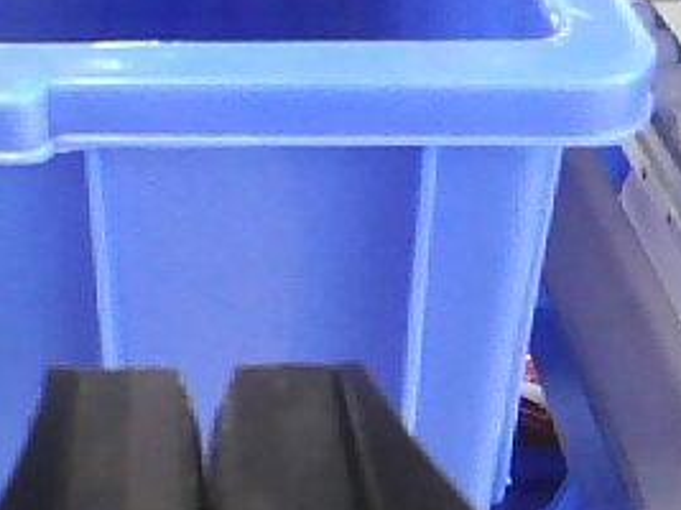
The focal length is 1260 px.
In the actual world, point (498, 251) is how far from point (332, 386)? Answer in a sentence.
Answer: The direct distance between point (498, 251) and point (332, 386) works out to 17.4 cm.
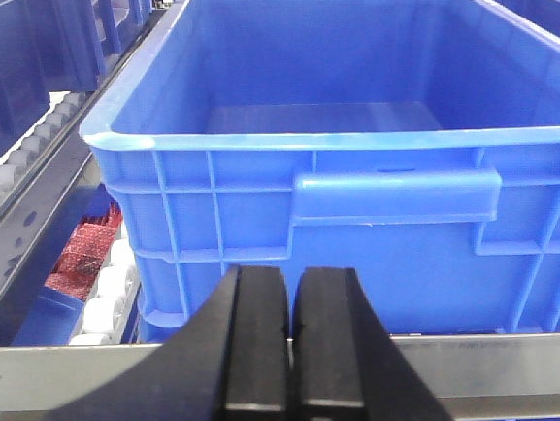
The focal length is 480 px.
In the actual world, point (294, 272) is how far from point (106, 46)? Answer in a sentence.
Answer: The direct distance between point (294, 272) and point (106, 46) works out to 59.5 cm.
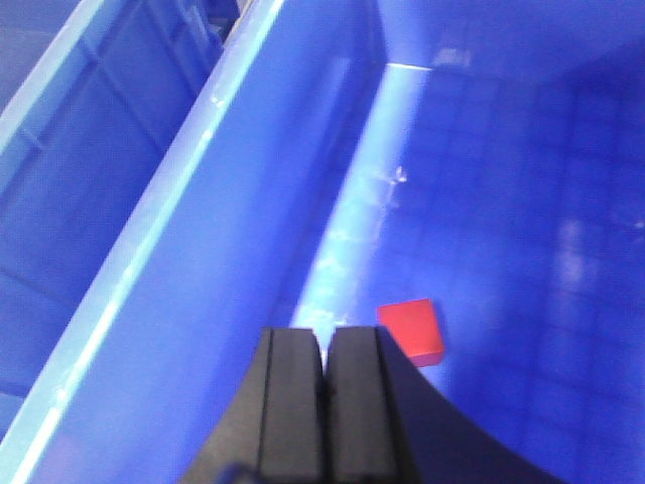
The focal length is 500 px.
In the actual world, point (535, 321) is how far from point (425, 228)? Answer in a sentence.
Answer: The direct distance between point (535, 321) and point (425, 228) works out to 10.3 cm.
